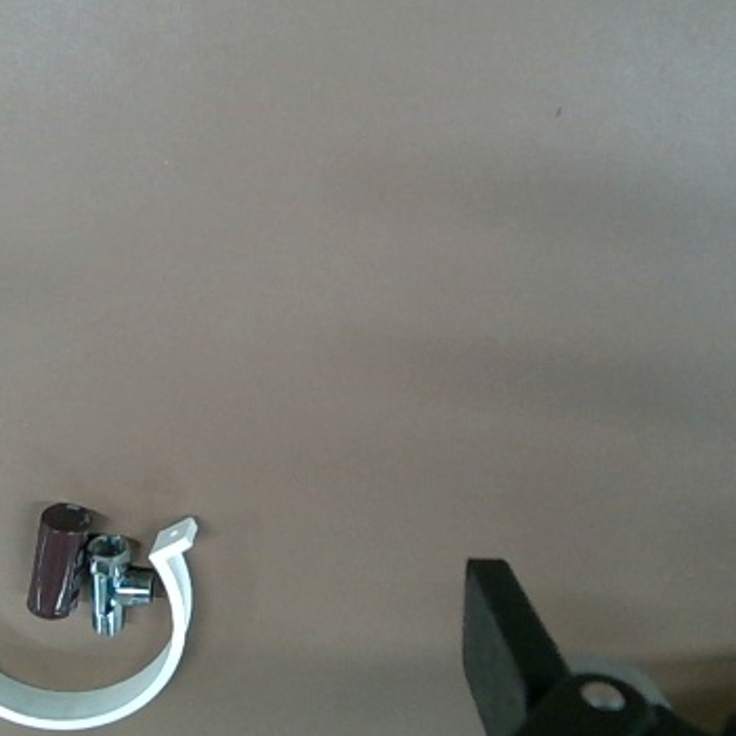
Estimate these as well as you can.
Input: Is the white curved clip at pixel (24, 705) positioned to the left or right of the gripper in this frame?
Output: left
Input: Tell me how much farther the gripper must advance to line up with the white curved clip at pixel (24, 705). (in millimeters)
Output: approximately 322 mm
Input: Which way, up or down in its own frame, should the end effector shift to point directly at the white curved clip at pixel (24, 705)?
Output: down
